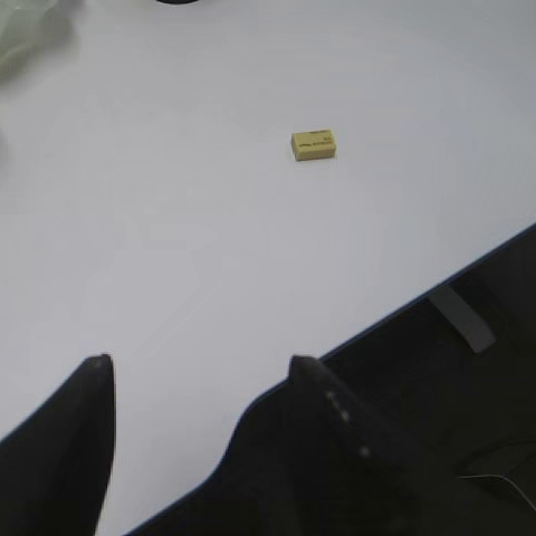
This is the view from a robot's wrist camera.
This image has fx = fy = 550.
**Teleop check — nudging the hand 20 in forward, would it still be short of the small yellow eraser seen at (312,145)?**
no

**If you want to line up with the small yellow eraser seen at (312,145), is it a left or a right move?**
right

